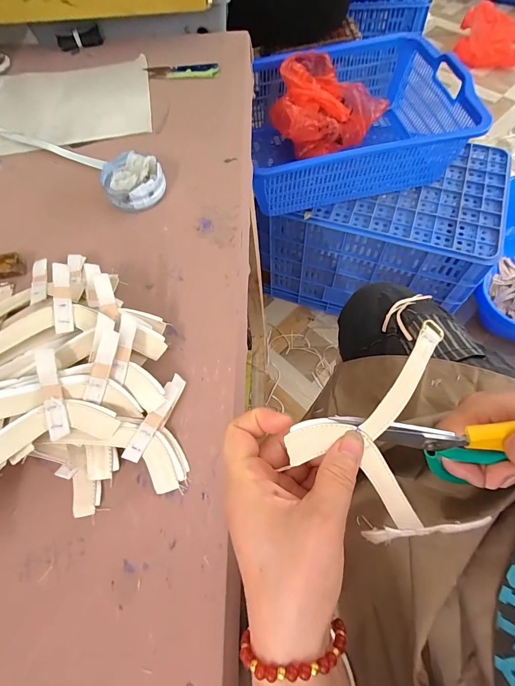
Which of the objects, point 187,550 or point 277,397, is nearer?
point 187,550

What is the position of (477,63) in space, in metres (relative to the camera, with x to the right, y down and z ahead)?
(1.030, -1.308, 1.641)

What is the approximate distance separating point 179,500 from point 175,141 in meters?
0.45

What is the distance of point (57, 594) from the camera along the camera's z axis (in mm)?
255

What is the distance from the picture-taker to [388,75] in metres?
0.91

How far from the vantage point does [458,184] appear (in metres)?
0.88

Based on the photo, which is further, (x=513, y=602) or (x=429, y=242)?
(x=429, y=242)

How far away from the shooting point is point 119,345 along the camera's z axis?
0.938 feet

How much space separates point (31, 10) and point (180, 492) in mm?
715

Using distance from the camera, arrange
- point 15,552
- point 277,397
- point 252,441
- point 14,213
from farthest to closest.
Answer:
point 277,397 → point 14,213 → point 15,552 → point 252,441

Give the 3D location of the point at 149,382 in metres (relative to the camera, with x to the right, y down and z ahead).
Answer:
(-0.091, 0.033, 0.296)

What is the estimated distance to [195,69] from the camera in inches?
21.06

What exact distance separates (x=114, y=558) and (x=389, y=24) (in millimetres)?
1857

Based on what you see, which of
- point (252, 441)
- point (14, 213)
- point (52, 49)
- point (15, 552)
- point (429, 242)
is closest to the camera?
point (252, 441)

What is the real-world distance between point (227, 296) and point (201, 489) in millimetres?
186

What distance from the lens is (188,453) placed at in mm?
295

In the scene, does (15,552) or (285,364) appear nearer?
(15,552)

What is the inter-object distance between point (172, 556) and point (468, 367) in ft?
1.30

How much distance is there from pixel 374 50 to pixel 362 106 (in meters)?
0.18

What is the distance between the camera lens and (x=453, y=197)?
0.86 metres

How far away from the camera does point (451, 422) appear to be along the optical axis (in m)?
0.27

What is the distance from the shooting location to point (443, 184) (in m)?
0.88

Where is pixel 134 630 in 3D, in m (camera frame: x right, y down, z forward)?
(-0.085, 0.200, 0.245)
